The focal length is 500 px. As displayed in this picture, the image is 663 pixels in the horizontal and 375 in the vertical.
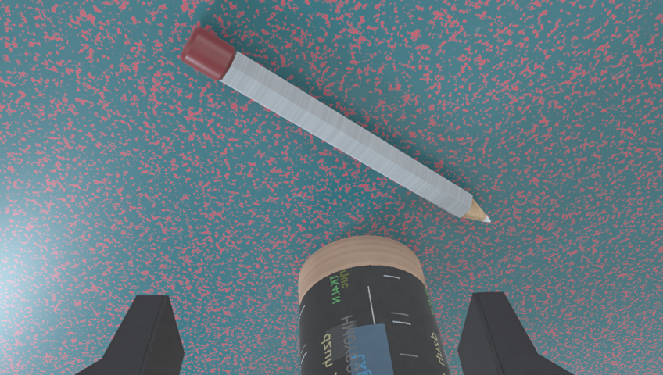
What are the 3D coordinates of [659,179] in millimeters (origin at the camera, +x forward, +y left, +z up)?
(182, -119, 3)

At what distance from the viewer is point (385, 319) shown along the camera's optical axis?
0.160 m

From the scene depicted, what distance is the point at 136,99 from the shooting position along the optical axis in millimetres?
147

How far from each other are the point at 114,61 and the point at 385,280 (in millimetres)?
109

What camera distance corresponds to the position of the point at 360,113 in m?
0.156

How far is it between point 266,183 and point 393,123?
1.87 inches

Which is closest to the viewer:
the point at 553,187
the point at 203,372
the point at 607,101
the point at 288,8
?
the point at 288,8

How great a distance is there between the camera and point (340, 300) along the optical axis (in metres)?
0.169

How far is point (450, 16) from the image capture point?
0.138 metres

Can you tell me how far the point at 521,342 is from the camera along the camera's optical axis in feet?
0.300

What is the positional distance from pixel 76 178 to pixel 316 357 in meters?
0.097

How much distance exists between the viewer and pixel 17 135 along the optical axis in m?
0.152

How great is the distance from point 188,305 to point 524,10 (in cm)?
16.4

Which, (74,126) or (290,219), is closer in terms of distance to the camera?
(74,126)

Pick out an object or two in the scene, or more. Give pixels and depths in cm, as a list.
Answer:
- pencil [324, 122]: 14.5 cm

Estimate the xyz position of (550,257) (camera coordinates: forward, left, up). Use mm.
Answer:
(205, -89, -29)

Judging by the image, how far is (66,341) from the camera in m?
0.217

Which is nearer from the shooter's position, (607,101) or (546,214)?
(607,101)
